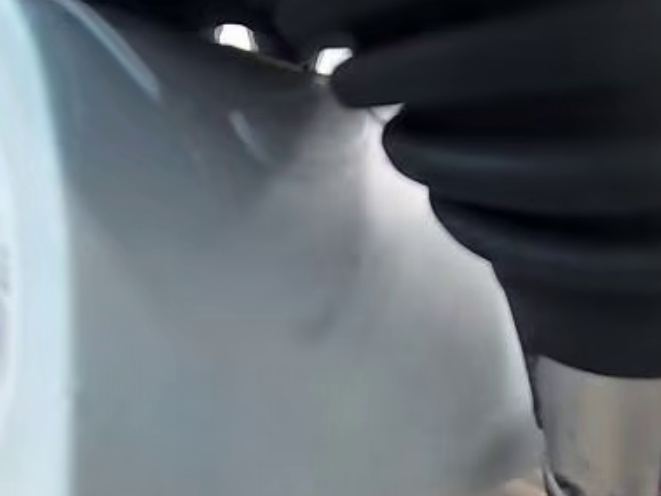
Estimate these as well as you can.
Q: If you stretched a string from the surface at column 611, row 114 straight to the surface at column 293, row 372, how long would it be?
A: 2.1in
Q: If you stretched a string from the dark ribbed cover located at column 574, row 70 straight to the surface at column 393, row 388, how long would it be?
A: 2.3in
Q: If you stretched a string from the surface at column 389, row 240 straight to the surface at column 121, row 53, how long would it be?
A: 1.8in
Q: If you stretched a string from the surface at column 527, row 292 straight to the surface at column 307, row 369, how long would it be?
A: 1.3in
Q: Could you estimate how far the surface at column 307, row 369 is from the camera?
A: 3.1in
